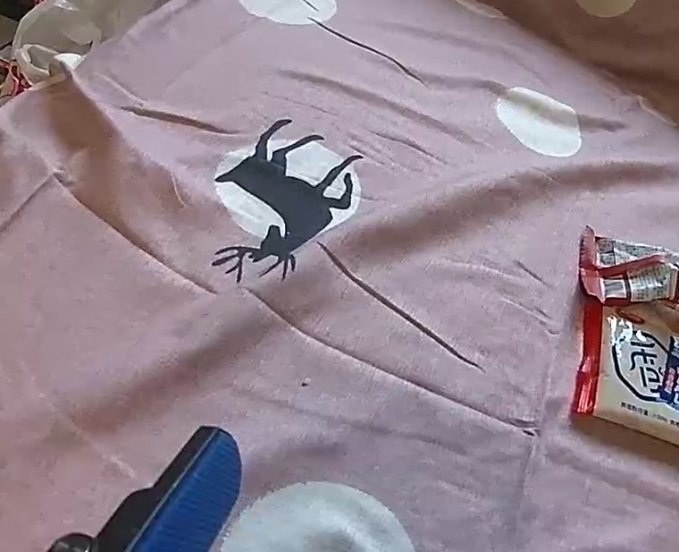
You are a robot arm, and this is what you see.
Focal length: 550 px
Prompt: What's the z-distance of the white packet near [649, 379] from the camera? Measure in centimeters. A rough figure will do. Digits only.
Response: 24

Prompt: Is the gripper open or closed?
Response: It can't be told from this photo, as only one side of the gripper is in view.

Prompt: The spot at [299, 301] vs the spot at [467, 118], which is nearer the lens?
Response: spot at [299, 301]

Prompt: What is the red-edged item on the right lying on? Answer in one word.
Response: Cloth

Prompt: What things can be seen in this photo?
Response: Pink patterned cloth, snack packets, plastic bag, blue gripper finger

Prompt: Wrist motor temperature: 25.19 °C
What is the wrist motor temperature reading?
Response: The wrist motor temperature is 25.19 °C.

Prompt: What's the camera's distance to the spot at [285, 440]? Measure in centimeters. A rough figure will do. Digits only.
Response: 20

